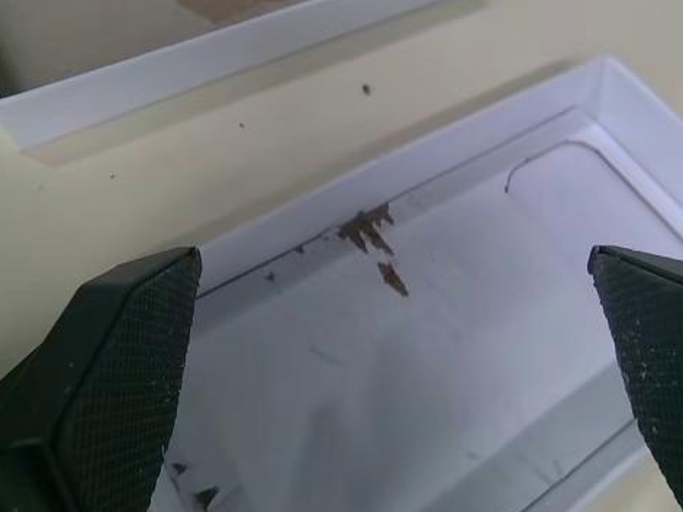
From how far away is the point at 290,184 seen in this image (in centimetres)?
19.5

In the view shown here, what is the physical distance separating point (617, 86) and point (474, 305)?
99 millimetres

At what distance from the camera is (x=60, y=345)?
6.7cm

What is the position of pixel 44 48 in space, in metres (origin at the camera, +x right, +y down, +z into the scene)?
(-0.111, -0.077, 0.209)

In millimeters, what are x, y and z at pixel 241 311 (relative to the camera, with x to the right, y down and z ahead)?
(-29, 16, 170)

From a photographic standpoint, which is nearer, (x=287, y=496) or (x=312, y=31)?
(x=287, y=496)

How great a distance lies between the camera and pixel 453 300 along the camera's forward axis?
0.586ft

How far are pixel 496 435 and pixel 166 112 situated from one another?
153 mm

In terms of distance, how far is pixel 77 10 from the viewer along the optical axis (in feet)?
0.717

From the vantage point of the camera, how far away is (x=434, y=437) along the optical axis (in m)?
0.160

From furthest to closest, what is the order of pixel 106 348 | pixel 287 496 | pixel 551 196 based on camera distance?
1. pixel 551 196
2. pixel 287 496
3. pixel 106 348

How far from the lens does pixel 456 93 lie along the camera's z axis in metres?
0.222

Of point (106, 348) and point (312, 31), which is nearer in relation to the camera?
point (106, 348)

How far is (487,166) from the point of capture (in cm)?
20.5

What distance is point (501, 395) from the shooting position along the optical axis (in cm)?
16.7

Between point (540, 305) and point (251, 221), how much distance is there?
0.094 m

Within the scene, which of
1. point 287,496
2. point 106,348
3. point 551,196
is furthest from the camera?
point 551,196

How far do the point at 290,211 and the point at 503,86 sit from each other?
0.110m

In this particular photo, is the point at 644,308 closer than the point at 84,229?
Yes

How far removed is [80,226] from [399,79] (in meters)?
0.129

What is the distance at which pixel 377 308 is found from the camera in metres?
0.175

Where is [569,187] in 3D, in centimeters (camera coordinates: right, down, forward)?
(8.2, -2.4, 20.2)

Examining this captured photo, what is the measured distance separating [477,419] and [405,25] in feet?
0.530
